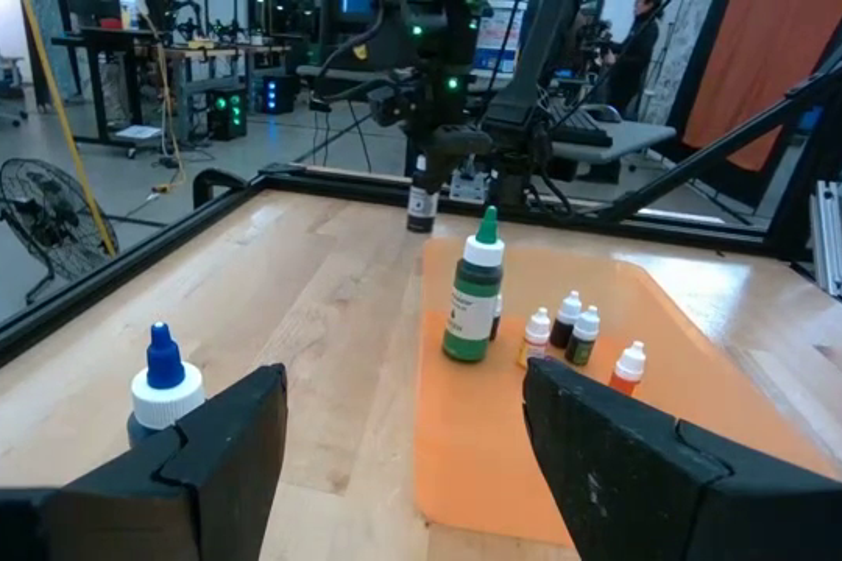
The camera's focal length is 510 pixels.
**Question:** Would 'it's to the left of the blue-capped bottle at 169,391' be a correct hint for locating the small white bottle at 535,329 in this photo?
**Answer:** no

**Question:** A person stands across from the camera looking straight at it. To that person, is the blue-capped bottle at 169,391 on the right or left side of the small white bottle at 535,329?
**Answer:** right

